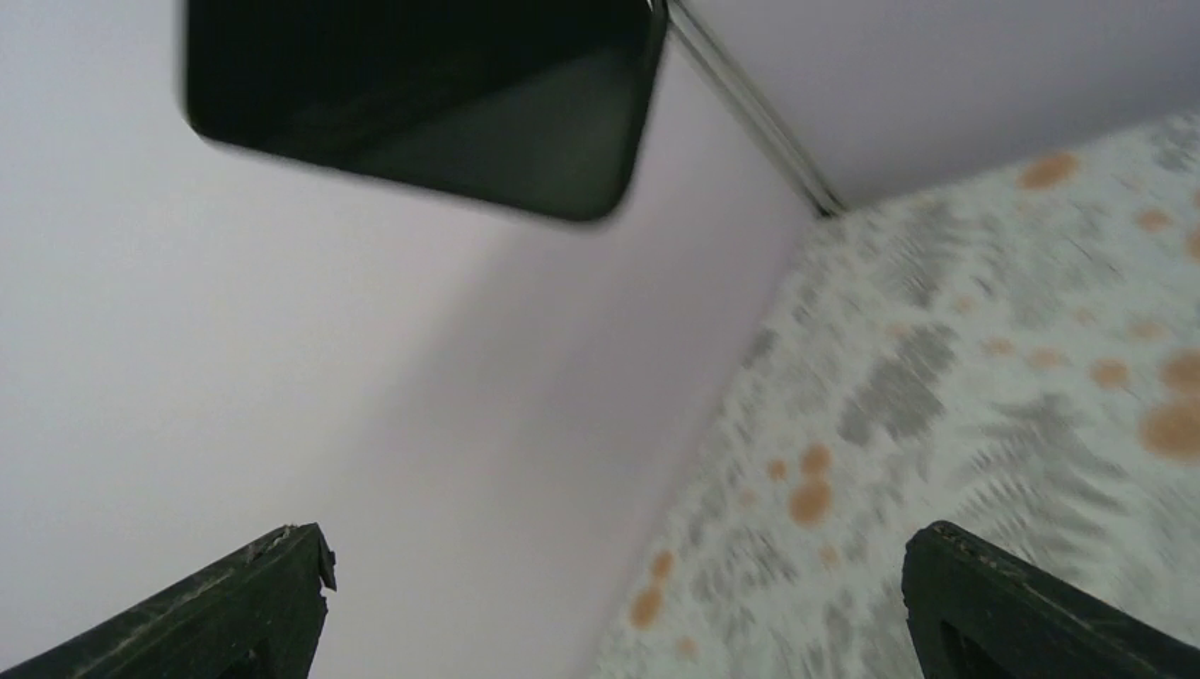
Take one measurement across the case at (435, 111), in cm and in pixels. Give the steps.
Actual span ~ 15.0 cm
Opposite edges: (184, 111), (647, 111)
Apparent span = 647 - 184 = 463 px
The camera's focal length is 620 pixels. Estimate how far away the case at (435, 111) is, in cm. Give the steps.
Depth = focal length * actual span / apparent span = 620 * 15.0 / 463 = 20.1 cm
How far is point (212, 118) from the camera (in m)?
0.197
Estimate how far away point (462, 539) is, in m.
0.513
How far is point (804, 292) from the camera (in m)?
0.695
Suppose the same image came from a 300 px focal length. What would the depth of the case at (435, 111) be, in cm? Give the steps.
Depth = focal length * actual span / apparent span = 300 * 15.0 / 463 = 9.7 cm
